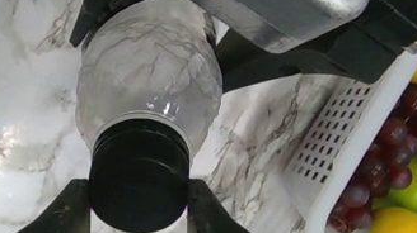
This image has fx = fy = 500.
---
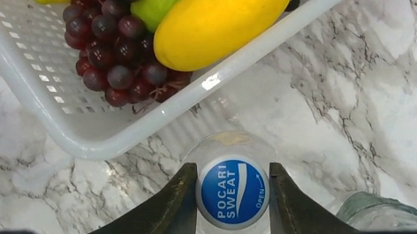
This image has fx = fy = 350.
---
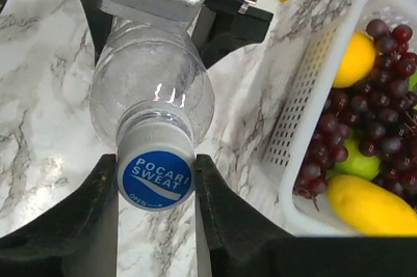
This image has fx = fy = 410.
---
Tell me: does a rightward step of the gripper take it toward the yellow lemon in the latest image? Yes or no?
yes
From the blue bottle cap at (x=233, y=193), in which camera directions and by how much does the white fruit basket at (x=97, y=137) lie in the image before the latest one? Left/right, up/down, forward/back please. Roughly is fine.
left by 0.11 m / up by 0.02 m / forward by 0.12 m
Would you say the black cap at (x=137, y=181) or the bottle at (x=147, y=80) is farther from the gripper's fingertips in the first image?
the bottle
